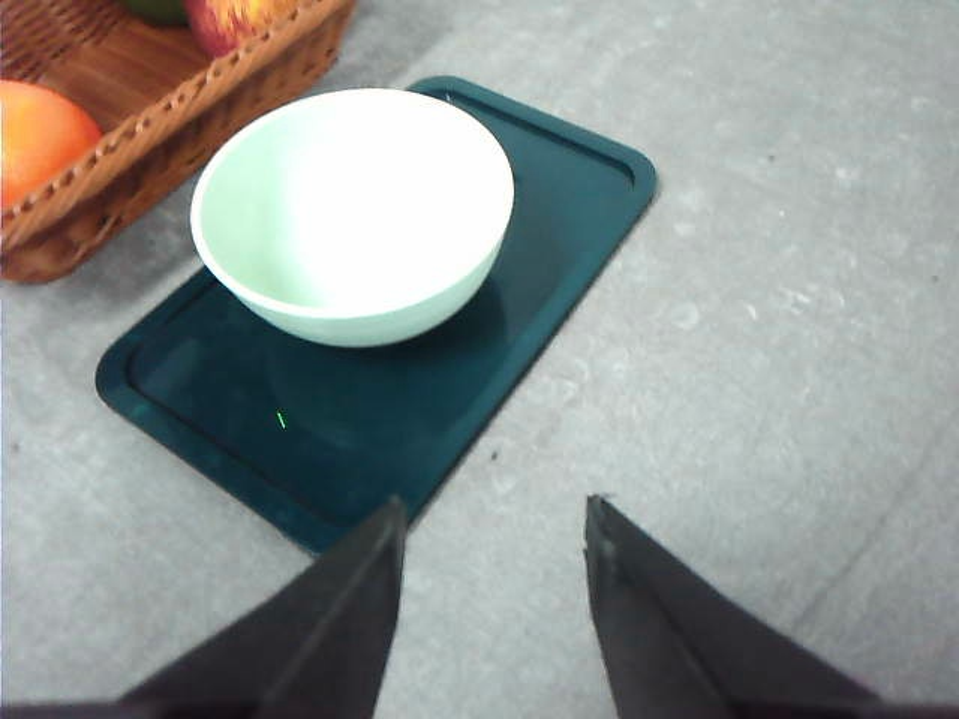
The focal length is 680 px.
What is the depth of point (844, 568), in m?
0.264
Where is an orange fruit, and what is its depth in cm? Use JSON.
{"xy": [48, 131], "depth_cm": 30.7}
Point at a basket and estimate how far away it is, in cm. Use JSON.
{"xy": [165, 105], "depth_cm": 32.3}
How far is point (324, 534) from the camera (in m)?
0.263
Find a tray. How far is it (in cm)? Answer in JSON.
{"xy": [307, 430], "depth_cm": 29.3}
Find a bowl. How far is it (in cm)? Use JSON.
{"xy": [351, 213], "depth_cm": 33.6}
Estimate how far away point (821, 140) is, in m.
0.395
